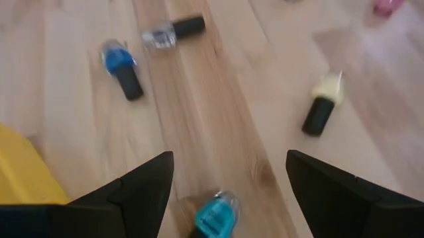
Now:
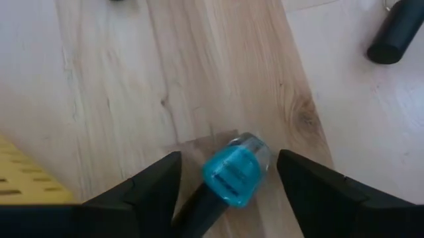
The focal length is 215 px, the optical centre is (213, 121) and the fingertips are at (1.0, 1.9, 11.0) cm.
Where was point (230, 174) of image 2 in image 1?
[213, 220]
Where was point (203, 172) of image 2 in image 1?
[195, 218]
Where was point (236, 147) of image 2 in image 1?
[218, 200]
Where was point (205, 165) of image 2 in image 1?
[196, 214]
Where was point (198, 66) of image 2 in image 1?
[190, 143]
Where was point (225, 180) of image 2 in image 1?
[210, 223]
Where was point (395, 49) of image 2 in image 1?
[317, 127]
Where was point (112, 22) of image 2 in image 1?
[131, 116]
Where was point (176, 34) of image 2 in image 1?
[174, 122]
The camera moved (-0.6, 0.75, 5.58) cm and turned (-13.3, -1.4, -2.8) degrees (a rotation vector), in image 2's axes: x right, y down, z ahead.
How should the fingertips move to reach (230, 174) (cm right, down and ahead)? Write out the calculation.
Match in image 1: (213, 220)
Lens distortion: small
Without the rotation = (213, 220) rotated by (13.3, 1.4, 2.8) degrees = (215, 164)
Shift in x = 215 − 230 = -15 px
Pixels from centre = 215 − 213 = 2 px
Depth = (focal length × move right − pixels from centre × move ahead) ÷ shift = (215 × (-0.6) − 2 × 5.58) ÷ (-15) = (-129 − 11.16) ÷ (-15) = -140.16 ÷ (-15) = 9.3 cm
Right of the camera = (x − centre x) × depth ÷ focal length = (230 − 213) × 9.3 ÷ 215 = 0.7 cm
Down from the camera = (y − centre y) × depth ÷ focal length = (174 − 121) × 9.3 ÷ 215 = 2.3 cm
From the fingertips = (right, down, depth) − fingertips = (0.7, 2.3, 9.3) − (1.0, 1.9, 11.0) = (-0.3, 0.4, -1.7) cm
Between the fingers? yes
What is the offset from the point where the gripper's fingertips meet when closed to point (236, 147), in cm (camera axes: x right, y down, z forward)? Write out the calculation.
Match in image 1: (218, 200)
Lens distortion: small
Without the rotation = (218, 200) rotated by (13.3, 1.4, 2.8) degrees = (220, 147)
Shift in x = 220 − 236 = -16 px
Pixels from centre = 220 − 213 = 7 px
Depth = (focal length × move right − pixels from centre × move ahead) ÷ shift = (215 × (-0.6) − 7 × 5.58) ÷ (-16) = (-129 − 39.06) ÷ (-16) = -168.06 ÷ (-16) = 10.5 cm
Right of the camera = (x − centre x) × depth ÷ focal length = (236 − 213) × 10.5 ÷ 215 = 1.1 cm
Down from the camera = (y − centre y) × depth ÷ focal length = (147 − 121) × 10.5 ÷ 215 = 1.3 cm
From the fingertips = (right, down, depth) − fingertips = (1.1, 1.3, 10.5) − (1.0, 1.9, 11.0) = (0.1, -0.6, -0.5) cm
Between the fingers? yes
